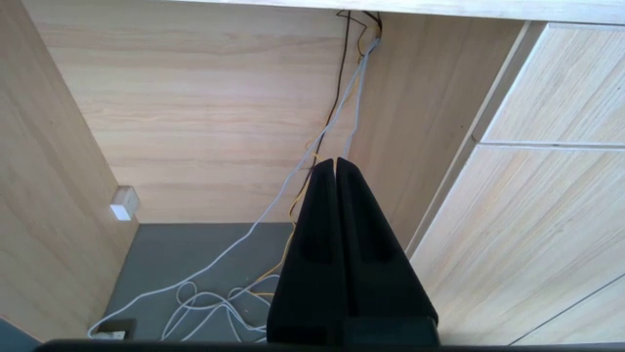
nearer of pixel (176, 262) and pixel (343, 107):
pixel (343, 107)
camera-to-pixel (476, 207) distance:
0.437 m
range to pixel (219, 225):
1.182 m
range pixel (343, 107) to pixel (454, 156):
0.486 m
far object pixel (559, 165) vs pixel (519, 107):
pixel (559, 165)
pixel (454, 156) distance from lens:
0.388 m
